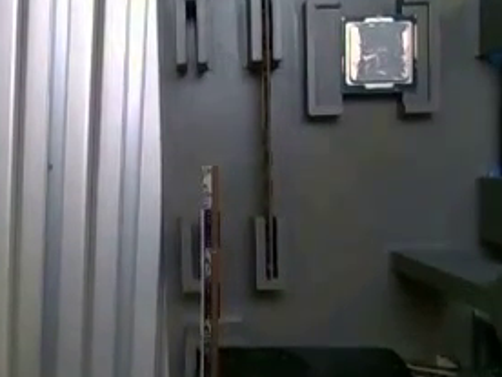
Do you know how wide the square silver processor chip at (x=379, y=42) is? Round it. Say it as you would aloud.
three centimetres

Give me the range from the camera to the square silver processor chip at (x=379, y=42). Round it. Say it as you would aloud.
thirty-four centimetres

